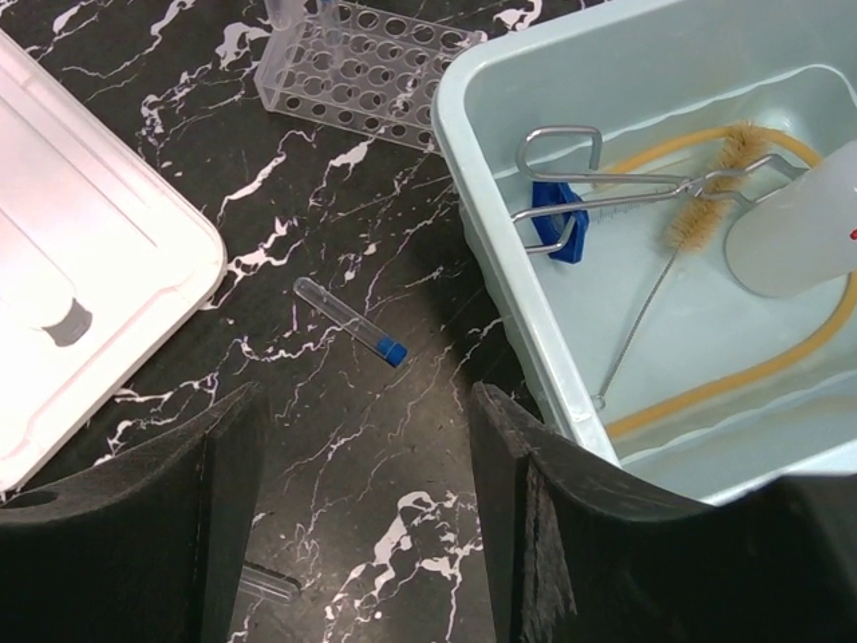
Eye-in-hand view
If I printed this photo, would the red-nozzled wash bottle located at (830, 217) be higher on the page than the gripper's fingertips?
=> yes
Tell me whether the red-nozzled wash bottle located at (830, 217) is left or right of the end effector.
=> right
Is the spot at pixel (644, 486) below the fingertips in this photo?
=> yes
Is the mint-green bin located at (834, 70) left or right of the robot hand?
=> right
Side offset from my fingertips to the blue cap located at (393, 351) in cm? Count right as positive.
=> 0.8
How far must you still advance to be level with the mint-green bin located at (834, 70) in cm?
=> 26.3
